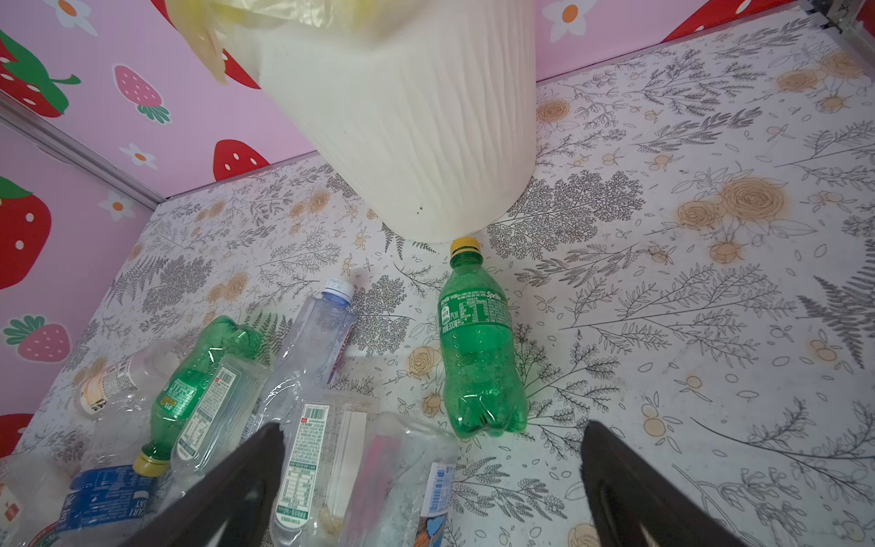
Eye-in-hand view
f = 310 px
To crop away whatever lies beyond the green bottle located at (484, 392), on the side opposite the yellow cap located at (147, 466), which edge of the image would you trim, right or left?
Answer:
right
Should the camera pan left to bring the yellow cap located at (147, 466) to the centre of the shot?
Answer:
yes
